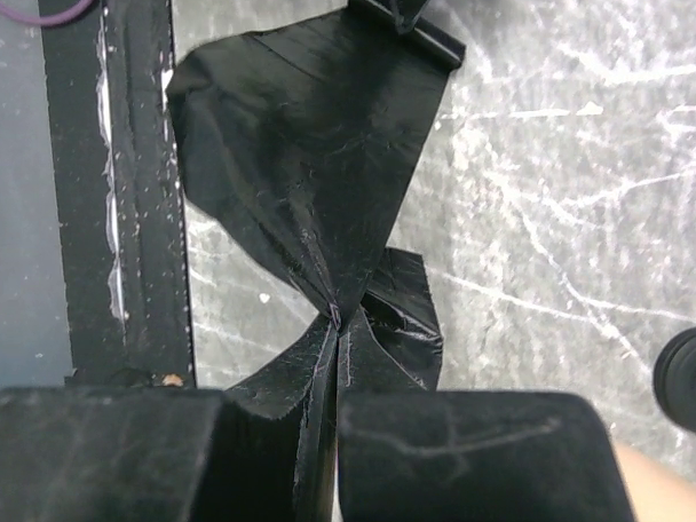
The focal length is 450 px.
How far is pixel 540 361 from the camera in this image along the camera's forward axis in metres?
0.467

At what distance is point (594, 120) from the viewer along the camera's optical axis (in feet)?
1.495

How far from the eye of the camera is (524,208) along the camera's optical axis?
45.8 centimetres

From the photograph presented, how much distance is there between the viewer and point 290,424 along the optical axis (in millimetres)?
45

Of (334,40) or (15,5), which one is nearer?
(334,40)

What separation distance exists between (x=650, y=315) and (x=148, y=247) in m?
0.524

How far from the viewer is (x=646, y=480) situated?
352mm

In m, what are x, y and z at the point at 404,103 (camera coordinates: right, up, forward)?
(0.040, 0.110, 0.313)

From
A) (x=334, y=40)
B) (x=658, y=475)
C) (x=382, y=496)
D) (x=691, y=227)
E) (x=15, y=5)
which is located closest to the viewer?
(x=382, y=496)

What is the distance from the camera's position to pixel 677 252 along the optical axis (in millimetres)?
467

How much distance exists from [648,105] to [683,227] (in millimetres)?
134

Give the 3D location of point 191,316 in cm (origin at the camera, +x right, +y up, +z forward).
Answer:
(-15.5, -5.5, 45.1)

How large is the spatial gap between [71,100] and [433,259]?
0.384 metres

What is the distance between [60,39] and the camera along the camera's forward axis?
42.7cm

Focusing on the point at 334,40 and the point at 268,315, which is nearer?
the point at 334,40

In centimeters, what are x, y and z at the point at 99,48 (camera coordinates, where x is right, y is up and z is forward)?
(-23.8, 20.3, 42.8)

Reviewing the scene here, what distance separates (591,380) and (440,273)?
202 mm

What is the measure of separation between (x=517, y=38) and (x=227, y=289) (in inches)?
15.27

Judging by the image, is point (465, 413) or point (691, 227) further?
point (691, 227)

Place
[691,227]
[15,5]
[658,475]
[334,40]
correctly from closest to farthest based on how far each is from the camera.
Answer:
[334,40] → [658,475] → [15,5] → [691,227]

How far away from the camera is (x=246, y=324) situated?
1.485 feet

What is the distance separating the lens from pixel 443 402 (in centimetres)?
3.3

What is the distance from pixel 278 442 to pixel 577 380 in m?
0.503
